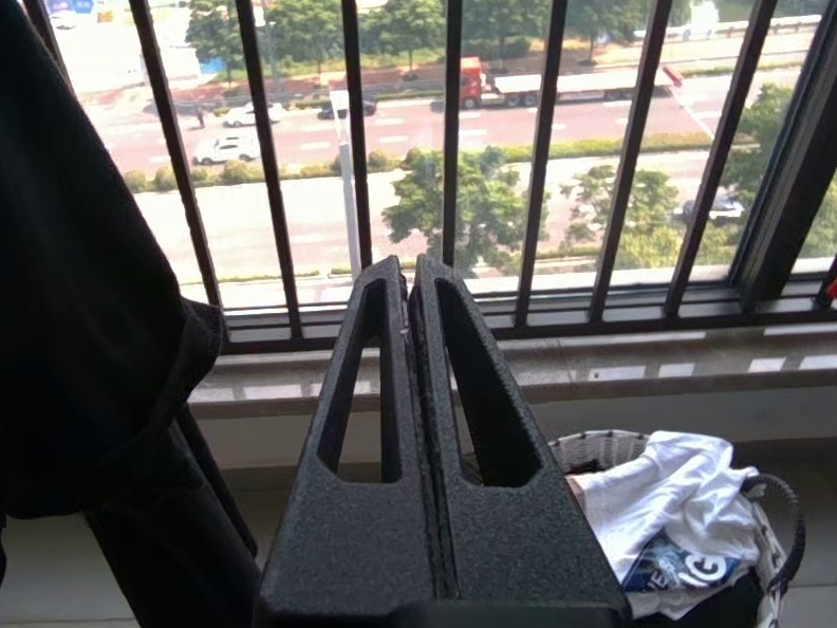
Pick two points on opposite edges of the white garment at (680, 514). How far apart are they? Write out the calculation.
True span ≈ 20.2 cm
Endpoints: (646, 444), (717, 590)
Apparent span = √((717 - 646)² + (590 - 444)²) = 162 px
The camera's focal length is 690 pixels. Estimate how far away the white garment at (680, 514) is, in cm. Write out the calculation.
Distance = focal length × true span / apparent span = 690 × 20.2 / 162 = 86.0 cm
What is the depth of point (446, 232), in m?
1.099
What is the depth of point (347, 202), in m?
1.096
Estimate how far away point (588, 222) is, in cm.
112.4
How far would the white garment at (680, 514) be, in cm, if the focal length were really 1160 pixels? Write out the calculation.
Distance = focal length × true span / apparent span = 1160 × 20.2 / 162 = 144.6 cm
